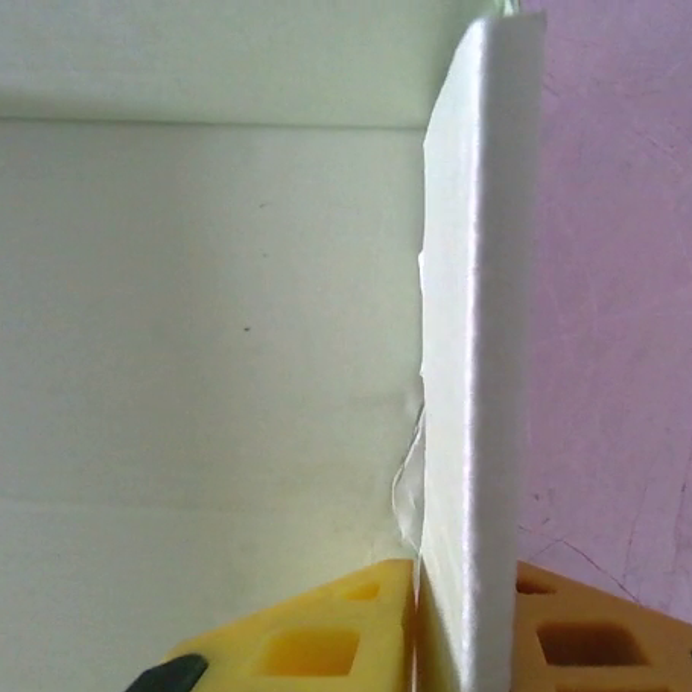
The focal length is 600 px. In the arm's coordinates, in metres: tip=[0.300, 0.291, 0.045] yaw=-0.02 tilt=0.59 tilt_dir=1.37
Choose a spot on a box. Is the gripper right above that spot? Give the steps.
Box: pixel (206, 189)
Spot straight below the gripper: (446, 592)
Gap right in the picture: about -0.047 m
Gap up in the picture: about 0.076 m
Picture right, in the arm's axes = (cos(yaw), sin(yaw)) = (cos(-0.02), sin(-0.02)) = (1.000, -0.020)
Picture up, in the arm's axes = (-sin(yaw), cos(yaw)) = (0.020, 1.000)
Move = gap right * picture right + gap up * picture up = -0.047 * (1.000, -0.020) + 0.076 * (0.020, 1.000) = (-0.045, 0.077) m
Target = tip + move = (0.300, 0.291) + (-0.045, 0.077) = (0.255, 0.368) m
Length of the move = sqrt((-0.045)^2 + 0.077^2) = 0.089 m
Lined up (within 0.02 m)? 0.089 >= 0.02, so no
